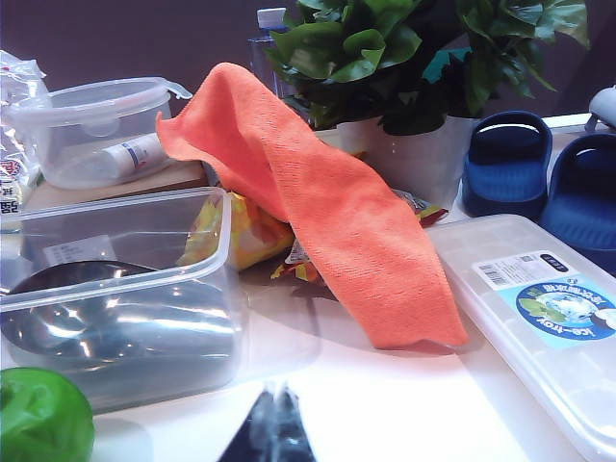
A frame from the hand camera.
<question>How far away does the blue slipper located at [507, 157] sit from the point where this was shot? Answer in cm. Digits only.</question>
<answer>56.6</answer>
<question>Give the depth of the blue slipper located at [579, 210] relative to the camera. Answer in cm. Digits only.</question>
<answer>43.9</answer>
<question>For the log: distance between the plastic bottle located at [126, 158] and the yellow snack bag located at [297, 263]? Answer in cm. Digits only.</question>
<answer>21.5</answer>
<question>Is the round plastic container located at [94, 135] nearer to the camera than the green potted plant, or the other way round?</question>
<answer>green potted plant</answer>
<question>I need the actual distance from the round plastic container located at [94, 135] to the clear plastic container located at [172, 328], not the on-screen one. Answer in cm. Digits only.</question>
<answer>24.1</answer>
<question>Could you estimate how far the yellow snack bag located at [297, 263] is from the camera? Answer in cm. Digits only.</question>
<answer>38.0</answer>
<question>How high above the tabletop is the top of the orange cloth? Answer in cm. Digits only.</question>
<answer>18.3</answer>
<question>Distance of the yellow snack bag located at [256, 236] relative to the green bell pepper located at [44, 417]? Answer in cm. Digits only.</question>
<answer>20.4</answer>
